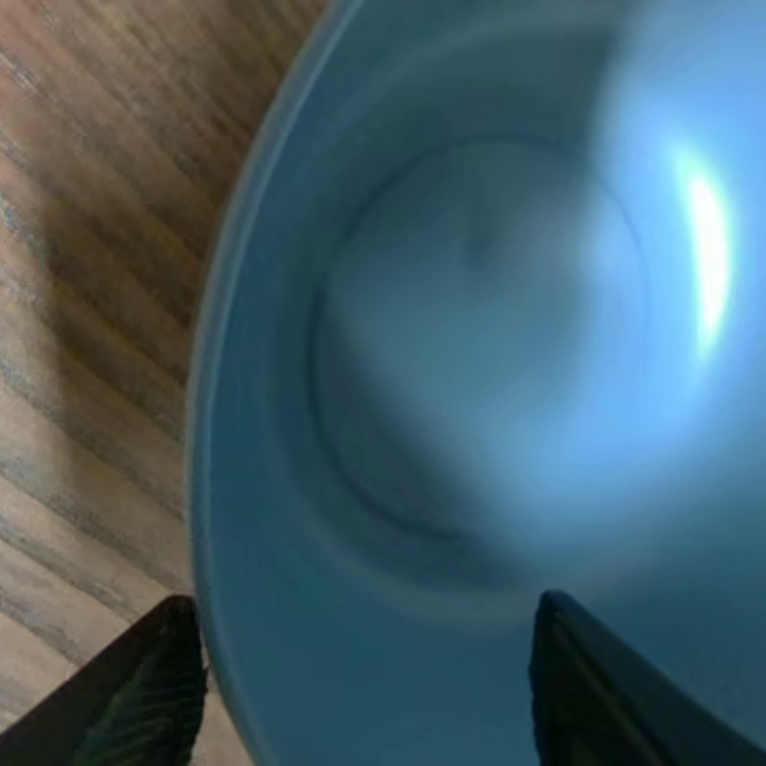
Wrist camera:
> Horizontally speaking, is the light blue cup right of the tool tip? Write 1 for yes and 0 for no.
1
> What up/down adjustment of the end effector, in its own frame, centers it on the light blue cup?
Up: 1.0 centimetres.
> how much further does the gripper need to advance to be level with the light blue cup
About 7.2 centimetres.
